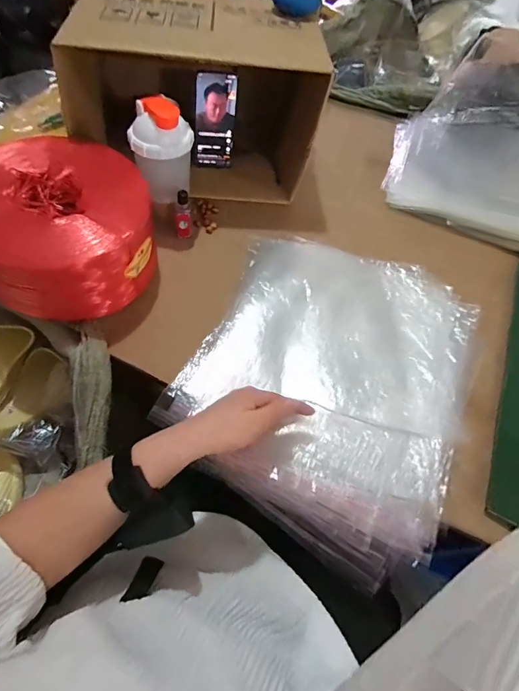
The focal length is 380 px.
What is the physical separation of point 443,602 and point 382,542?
19.9 centimetres

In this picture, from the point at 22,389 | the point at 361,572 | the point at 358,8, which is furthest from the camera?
the point at 358,8

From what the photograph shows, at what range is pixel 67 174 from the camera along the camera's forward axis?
515 millimetres

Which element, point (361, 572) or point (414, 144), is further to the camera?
point (414, 144)

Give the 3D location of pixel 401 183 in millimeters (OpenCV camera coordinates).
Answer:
(289, -338, 782)

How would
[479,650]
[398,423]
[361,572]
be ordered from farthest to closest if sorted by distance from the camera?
[398,423]
[361,572]
[479,650]

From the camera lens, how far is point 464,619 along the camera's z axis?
254 millimetres

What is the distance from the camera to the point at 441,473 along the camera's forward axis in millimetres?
487

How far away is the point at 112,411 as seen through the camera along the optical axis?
1.587 feet

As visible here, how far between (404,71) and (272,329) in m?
1.067

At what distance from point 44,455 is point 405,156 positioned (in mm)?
910

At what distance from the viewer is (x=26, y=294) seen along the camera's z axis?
513 millimetres

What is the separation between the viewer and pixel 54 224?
0.476 meters

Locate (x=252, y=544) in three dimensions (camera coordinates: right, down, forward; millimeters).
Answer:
(-12, 262, 532)

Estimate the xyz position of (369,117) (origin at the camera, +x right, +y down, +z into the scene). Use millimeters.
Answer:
(285, -603, 975)

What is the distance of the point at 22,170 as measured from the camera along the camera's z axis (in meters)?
0.525

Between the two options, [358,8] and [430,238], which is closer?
[430,238]

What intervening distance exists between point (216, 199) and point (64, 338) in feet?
1.364

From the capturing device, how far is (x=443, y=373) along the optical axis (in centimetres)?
56.5

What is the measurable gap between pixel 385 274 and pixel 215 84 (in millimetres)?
451

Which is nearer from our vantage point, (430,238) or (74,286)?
(74,286)

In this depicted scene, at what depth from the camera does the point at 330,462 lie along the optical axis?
1.578ft

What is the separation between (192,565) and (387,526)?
0.239 meters
